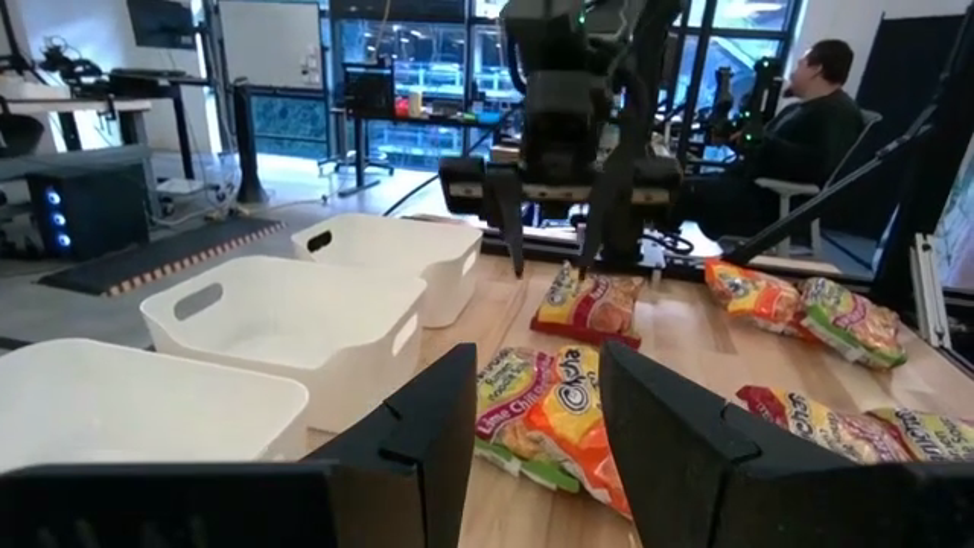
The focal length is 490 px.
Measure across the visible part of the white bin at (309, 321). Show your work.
Actual span ≈ 20.4 cm
Edge pixels: (148, 326), (417, 358)
Span in the image = √((417 - 148)² + (358 - 326)²) = 271 px
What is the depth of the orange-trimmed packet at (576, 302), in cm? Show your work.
Actual span ≈ 9.5 cm
Edge pixels: (545, 296), (632, 314)
Span in the image = √((632 - 545)² + (314 - 296)²) = 89 px
Distance = focal length · actual span / span in the image = 490 · 9.5 / 89 = 52.3 cm
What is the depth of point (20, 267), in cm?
271.6
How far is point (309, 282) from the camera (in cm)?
47.6
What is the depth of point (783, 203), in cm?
203.0
